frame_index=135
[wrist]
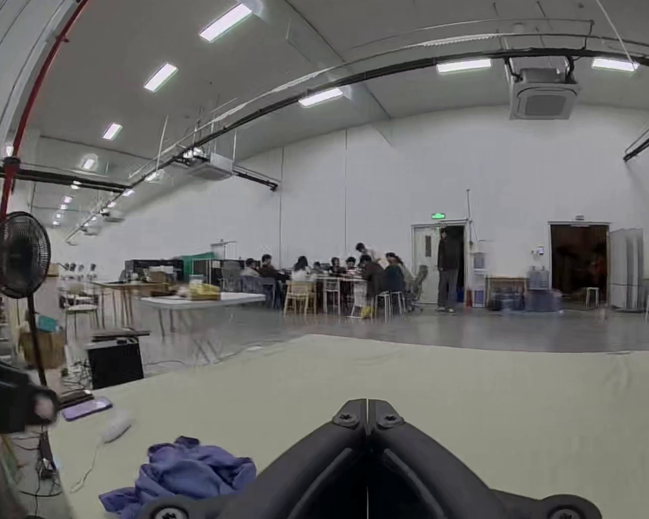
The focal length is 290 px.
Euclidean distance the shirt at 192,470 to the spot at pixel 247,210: 10.56 m.
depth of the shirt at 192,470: 0.32 m.
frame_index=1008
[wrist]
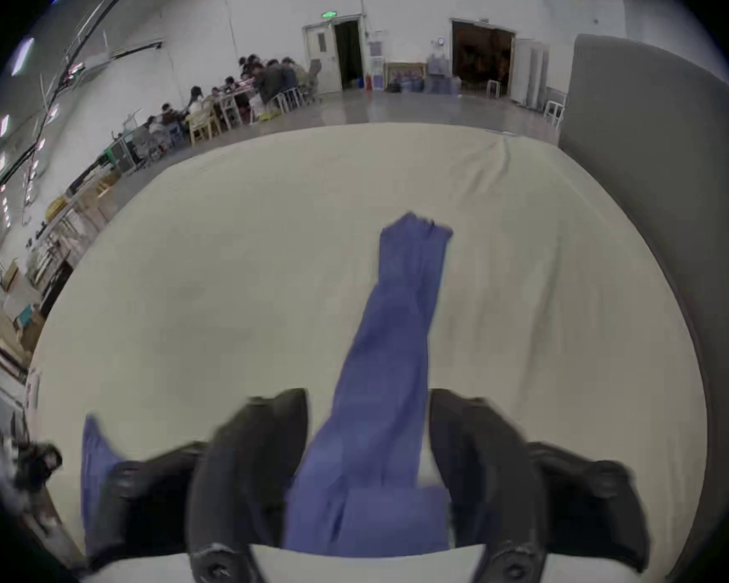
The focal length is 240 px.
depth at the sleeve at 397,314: 0.26 m.
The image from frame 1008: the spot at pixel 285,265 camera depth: 0.33 m.
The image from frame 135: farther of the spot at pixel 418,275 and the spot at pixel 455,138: The spot at pixel 455,138.
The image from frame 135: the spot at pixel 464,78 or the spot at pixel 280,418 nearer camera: The spot at pixel 280,418.
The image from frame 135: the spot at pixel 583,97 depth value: 4.34 m.
